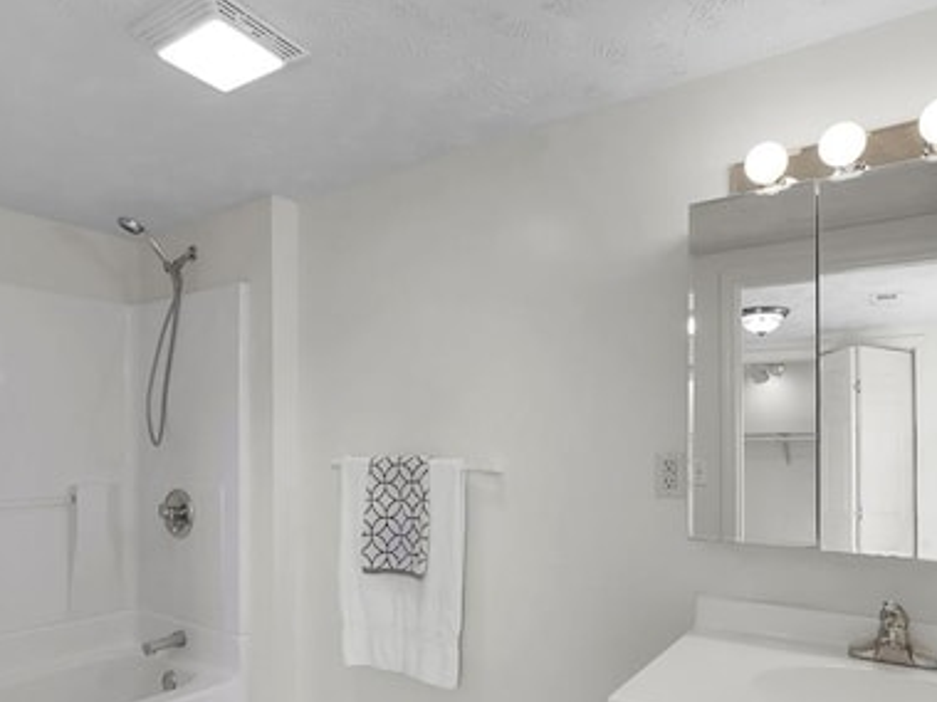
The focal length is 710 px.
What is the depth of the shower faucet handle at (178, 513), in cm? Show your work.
Opposite edges: (176, 488), (176, 538)
True size ≈ 20.7 cm
Size in the image = 538 - 488 = 50 px
Distance from the camera = focal length * true size / size in the image = 710 * 20.7 / 50 = 293.9 cm
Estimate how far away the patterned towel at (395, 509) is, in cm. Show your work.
Opposite edges: (398, 455), (392, 574)
True size ≈ 38.9 cm
Size in the image = sqrt((398 - 392)^2 + (574 - 455)^2) = 119 px
Distance from the camera = focal length * true size / size in the image = 710 * 38.9 / 119 = 232.1 cm
